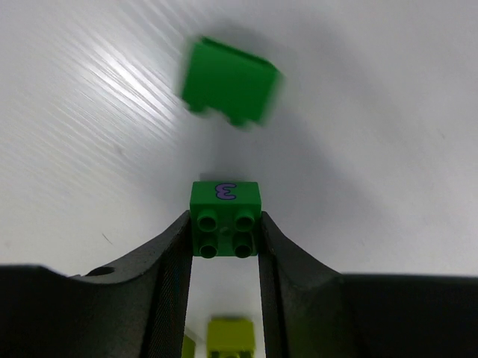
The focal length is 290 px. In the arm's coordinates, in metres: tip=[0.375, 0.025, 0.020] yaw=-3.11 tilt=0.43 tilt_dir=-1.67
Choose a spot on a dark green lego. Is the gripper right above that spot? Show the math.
Dark green lego: at (225, 208)
Where the gripper would land: (226, 215)
Offset right in the image ≈ -0.001 m
Offset up in the image ≈ 0.014 m
Image right, in the arm's axes = (cos(yaw), sin(yaw)) = (cos(-3.11), sin(-3.11)) = (-1.000, -0.032)
Image up, in the arm's axes = (-sin(yaw), cos(yaw)) = (0.032, -1.000)
Move = offset right × image right + offset up × image up = -0.001 × (-1.000, -0.032) + 0.014 × (0.032, -1.000) = (0.001, -0.014) m
Goal = tip + move = (0.375, 0.025) + (0.001, -0.014) = (0.376, 0.011) m
Distance to move = √(0.001² + (-0.014)²) = 0.014 m
Lined up (within 0.02 m)? 0.014 < 0.02, so yes
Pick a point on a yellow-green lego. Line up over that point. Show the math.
Yellow-green lego: at (231, 339)
Where the gripper would land: (226, 215)
Offset right in the image ≈ 0.003 m
Offset up in the image ≈ -0.091 m
Image right, in the arm's axes = (cos(yaw), sin(yaw)) = (cos(-3.11), sin(-3.11)) = (-1.000, -0.032)
Image up, in the arm's axes = (-sin(yaw), cos(yaw)) = (0.032, -1.000)
Move = offset right × image right + offset up × image up = 0.003 × (-1.000, -0.032) + (-0.091) × (0.032, -1.000) = (-0.006, 0.091) m
Goal = tip + move = (0.375, 0.025) + (-0.006, 0.091) = (0.369, 0.116) m
Distance to move = √((-0.006)² + 0.091²) = 0.091 m
Already lined up (within 0.02 m)? 0.091 ≥ 0.02, so no
